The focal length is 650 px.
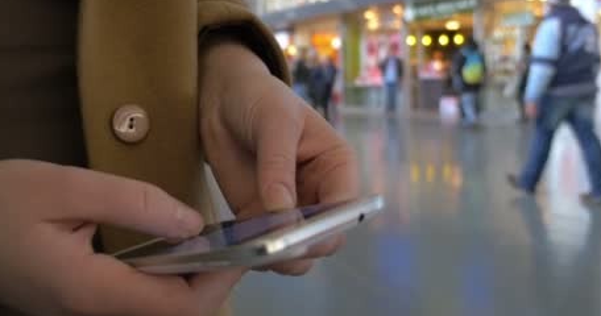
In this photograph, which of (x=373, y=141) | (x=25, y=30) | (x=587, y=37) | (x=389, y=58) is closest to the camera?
(x=25, y=30)

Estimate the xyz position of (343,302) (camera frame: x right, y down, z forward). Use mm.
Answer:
(190, 639, 2915)

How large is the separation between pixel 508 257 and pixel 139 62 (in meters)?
3.09

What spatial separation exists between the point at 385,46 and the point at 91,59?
2293 centimetres

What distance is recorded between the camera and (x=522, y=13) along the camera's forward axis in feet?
52.5

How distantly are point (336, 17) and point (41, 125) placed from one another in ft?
82.9

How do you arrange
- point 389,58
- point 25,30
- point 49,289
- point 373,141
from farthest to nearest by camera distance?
point 389,58 → point 373,141 → point 25,30 → point 49,289

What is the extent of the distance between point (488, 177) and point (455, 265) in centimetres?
309

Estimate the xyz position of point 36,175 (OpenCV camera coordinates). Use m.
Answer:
(-0.22, 0.01, 0.55)

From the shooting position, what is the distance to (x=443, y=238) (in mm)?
3963

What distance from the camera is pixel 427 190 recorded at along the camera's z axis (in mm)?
5629

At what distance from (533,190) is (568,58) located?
1.11m

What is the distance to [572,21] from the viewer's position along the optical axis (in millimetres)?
5258

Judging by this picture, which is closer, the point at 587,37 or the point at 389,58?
the point at 587,37

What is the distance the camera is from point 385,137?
1111 centimetres

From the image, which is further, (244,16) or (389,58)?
(389,58)

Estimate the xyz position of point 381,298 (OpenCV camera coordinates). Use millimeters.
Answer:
(363, 627, 2939)

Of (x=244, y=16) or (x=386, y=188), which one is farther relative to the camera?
(x=386, y=188)

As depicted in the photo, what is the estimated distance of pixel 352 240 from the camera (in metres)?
4.00

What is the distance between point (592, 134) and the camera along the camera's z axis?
16.8ft

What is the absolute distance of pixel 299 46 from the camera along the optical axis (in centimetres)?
2870

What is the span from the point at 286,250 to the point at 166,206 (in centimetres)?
14

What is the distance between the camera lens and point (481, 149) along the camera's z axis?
29.0 feet
